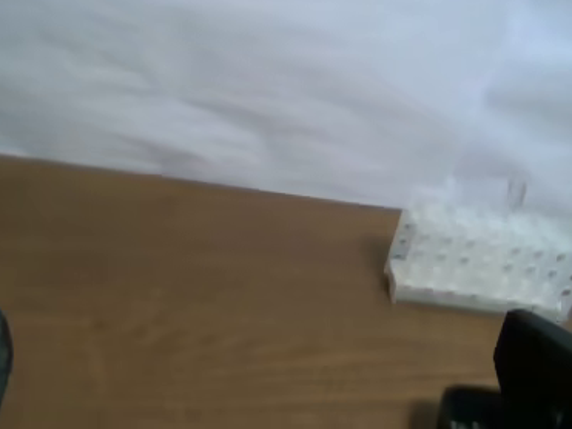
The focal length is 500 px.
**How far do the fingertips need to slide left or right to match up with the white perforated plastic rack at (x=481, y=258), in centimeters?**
21.0 to the right

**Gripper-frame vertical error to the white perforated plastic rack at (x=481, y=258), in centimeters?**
22.0 down

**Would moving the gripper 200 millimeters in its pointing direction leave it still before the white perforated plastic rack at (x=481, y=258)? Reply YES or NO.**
YES

